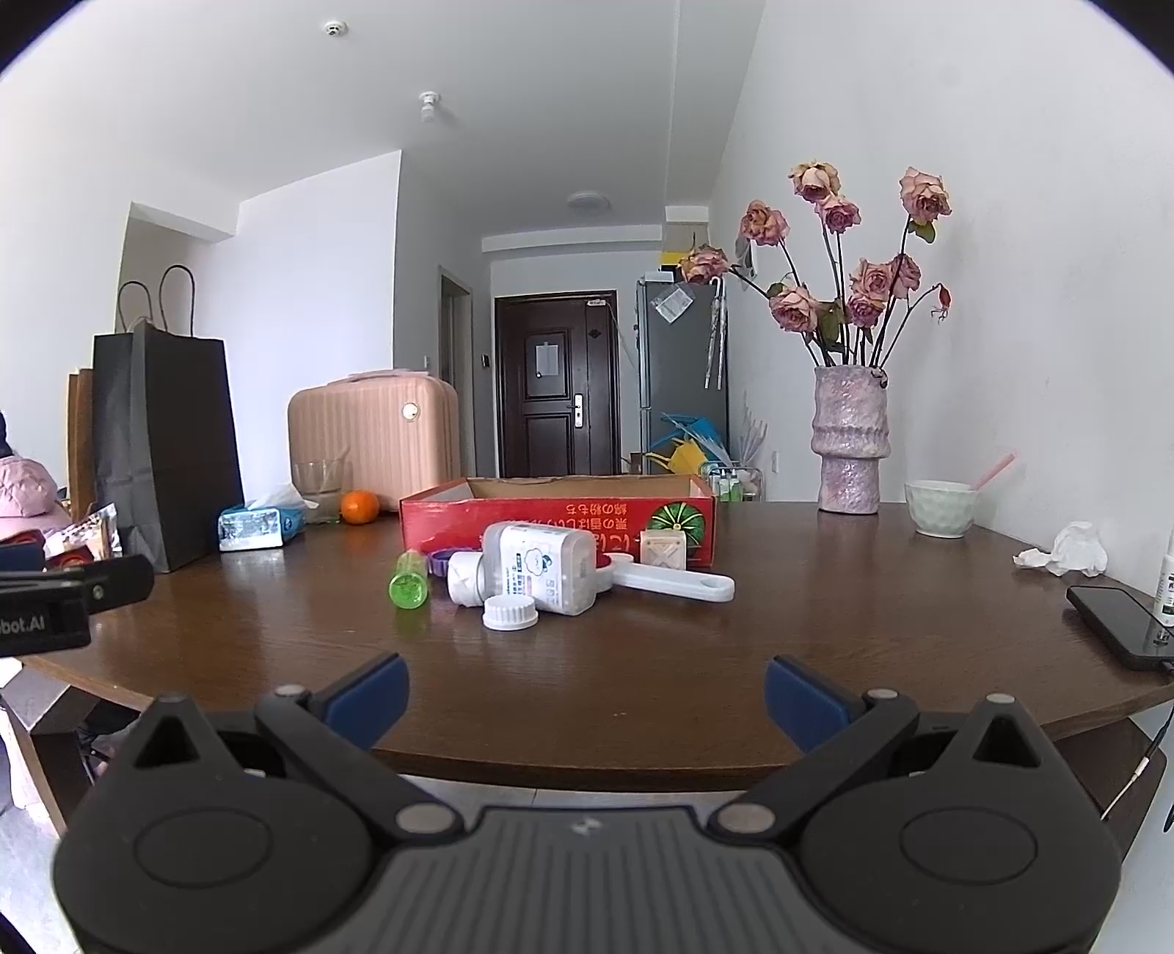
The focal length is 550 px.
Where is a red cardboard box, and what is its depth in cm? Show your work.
Pixel: (450, 514)
Edges: (401, 505), (713, 522)
Span in pixels = √((713 - 401)² + (522 - 505)²) = 312 px
Real span ≈ 32.5 cm
Depth = focal length × real span / span in pixels = 550 × 32.5 / 312 = 57.3 cm
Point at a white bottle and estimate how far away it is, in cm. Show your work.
Pixel: (540, 561)
Edges: (449, 560), (595, 573)
Span in pixels = √((595 - 449)² + (573 - 560)²) = 147 px
Real span ≈ 11.7 cm
Depth = focal length × real span / span in pixels = 550 × 11.7 / 147 = 43.8 cm
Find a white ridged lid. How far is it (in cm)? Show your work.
Pixel: (507, 614)
Edges: (483, 612), (537, 612)
Span in pixels = 537 - 483 = 54 px
Real span ≈ 4.0 cm
Depth = focal length × real span / span in pixels = 550 × 4.0 / 54 = 40.7 cm
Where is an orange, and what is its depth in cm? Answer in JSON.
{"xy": [360, 505], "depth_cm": 82.5}
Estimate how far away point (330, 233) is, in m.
2.815
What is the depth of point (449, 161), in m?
2.928
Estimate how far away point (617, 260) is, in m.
4.785
